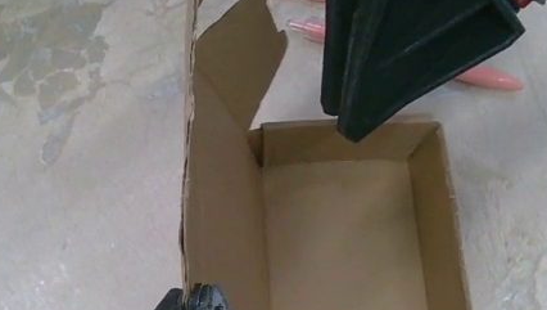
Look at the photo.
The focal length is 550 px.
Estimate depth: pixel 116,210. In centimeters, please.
32.3 centimeters
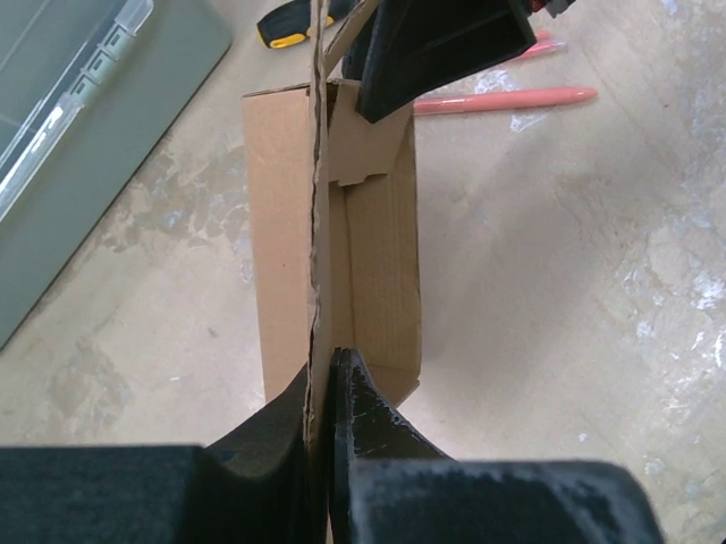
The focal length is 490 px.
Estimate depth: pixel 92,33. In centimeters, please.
31.6 centimeters
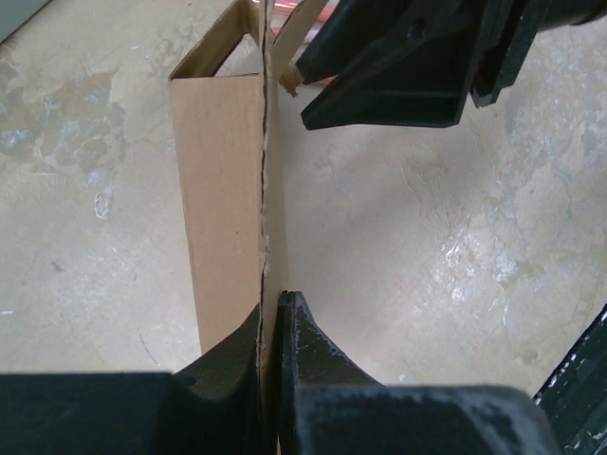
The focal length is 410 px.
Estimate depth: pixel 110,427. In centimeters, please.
3.1 centimeters
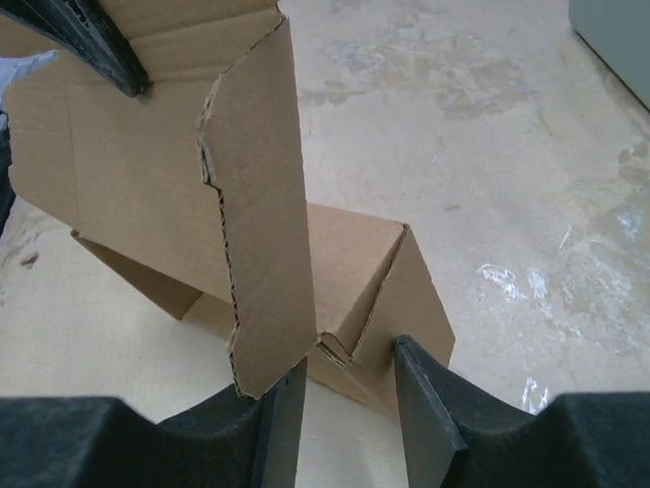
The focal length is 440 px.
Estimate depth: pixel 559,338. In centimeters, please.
22.6 centimeters
